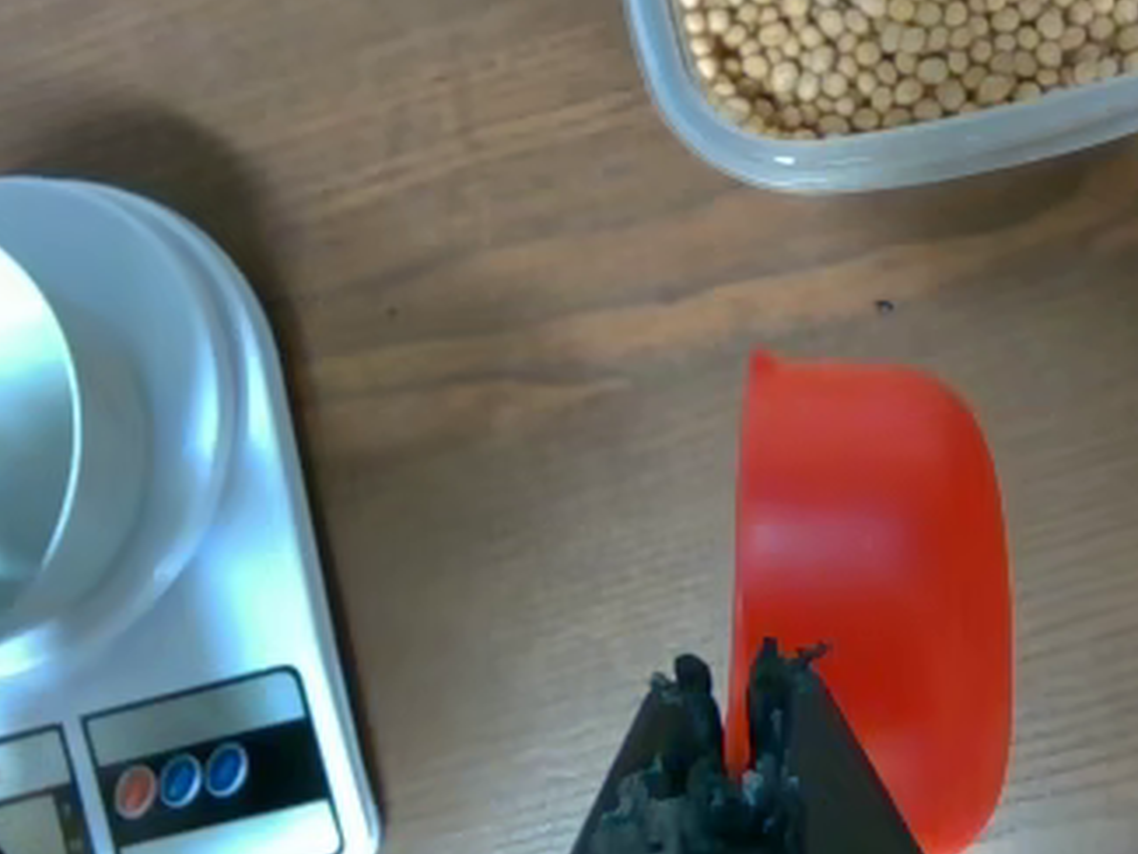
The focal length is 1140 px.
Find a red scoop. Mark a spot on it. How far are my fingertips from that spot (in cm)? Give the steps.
Where the fingertips would meet: pixel (700, 782), depth ≈ 9.5 cm
Red scoop: pixel (873, 558), depth ≈ 10.9 cm
Forward = object depth − fingertip depth = 10.9 − 9.5 = 1.4 cm
Right of the fingertips ≈ 1.7 cm
Down from the fingertips ≈ -1.6 cm
Distance = √(forward² + right² + down²) = √(1.4² + 1.7² + (-1.6)²) = 2.7 cm
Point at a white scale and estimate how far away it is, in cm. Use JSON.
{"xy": [134, 740], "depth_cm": 31.8}
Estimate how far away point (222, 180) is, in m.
0.360
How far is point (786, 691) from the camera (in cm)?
8.7
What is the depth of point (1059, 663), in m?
0.308
